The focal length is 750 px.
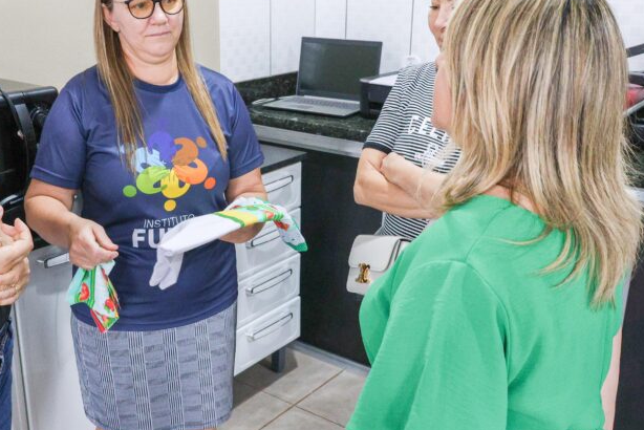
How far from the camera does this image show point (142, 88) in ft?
5.08

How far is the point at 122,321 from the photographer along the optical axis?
1.60m

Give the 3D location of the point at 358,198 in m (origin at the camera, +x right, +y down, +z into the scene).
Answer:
(0.08, -0.04, 1.69)

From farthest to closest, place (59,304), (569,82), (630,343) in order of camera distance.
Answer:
(630,343) > (59,304) > (569,82)

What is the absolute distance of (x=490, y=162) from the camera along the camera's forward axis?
0.84m

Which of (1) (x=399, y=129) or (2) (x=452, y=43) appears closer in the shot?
(2) (x=452, y=43)

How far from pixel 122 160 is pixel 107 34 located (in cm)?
27

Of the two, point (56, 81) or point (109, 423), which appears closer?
point (109, 423)

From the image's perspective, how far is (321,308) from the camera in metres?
2.84

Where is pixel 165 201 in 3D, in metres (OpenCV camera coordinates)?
(-0.33, -0.03, 1.55)

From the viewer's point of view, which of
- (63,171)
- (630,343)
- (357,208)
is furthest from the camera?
(357,208)

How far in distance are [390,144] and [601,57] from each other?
825mm

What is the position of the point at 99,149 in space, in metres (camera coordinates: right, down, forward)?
(-0.46, -0.13, 1.50)

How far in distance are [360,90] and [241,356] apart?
107 centimetres

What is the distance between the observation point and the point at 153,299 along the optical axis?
5.24 feet

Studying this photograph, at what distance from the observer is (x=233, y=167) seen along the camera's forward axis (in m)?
1.71

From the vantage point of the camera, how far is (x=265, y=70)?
3089 mm

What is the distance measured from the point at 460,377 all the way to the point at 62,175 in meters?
1.00

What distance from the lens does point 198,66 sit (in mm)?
1702

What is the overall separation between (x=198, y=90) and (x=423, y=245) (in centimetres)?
92

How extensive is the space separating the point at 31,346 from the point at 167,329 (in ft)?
1.32

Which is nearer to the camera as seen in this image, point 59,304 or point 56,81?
point 59,304

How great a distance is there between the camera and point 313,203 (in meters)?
2.69
